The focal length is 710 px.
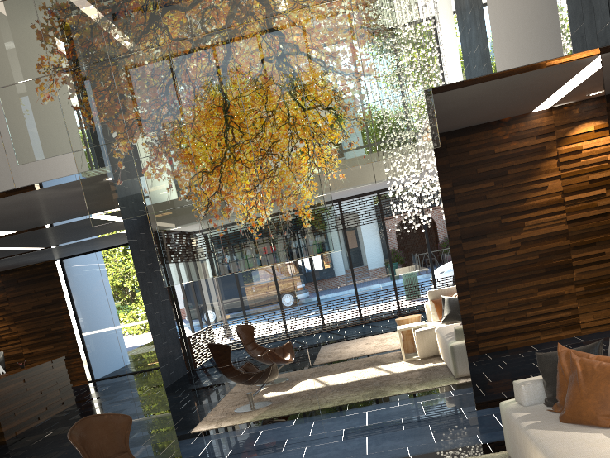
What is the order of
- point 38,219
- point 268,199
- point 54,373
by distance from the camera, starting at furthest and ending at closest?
point 54,373 → point 38,219 → point 268,199

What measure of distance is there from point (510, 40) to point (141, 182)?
127 inches

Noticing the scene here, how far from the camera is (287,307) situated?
6.49m

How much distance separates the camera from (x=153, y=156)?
18.6 ft

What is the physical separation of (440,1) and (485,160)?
3.18 m

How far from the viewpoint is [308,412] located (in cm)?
645

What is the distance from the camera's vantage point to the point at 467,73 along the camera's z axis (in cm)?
642

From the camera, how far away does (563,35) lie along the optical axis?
6.36m

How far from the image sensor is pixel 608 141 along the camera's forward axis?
9.15m

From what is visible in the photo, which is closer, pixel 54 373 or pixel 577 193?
pixel 577 193

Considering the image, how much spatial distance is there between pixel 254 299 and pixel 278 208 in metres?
1.23

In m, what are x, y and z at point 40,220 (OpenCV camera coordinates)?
(-3.30, -0.09, 9.16)

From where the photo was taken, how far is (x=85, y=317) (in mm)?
16003

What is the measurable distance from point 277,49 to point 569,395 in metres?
3.22

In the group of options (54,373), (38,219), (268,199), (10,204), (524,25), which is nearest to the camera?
(268,199)

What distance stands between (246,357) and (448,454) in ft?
7.10

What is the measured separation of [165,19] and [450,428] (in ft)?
12.7

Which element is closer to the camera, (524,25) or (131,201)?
(131,201)

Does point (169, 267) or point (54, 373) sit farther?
point (54, 373)

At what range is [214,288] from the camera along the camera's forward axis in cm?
655

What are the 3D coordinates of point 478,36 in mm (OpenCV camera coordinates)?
(1422, -1513, 6423)

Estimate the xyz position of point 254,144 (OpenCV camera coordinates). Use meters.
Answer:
(-0.38, -0.60, 5.62)

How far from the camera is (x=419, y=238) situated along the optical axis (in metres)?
6.41
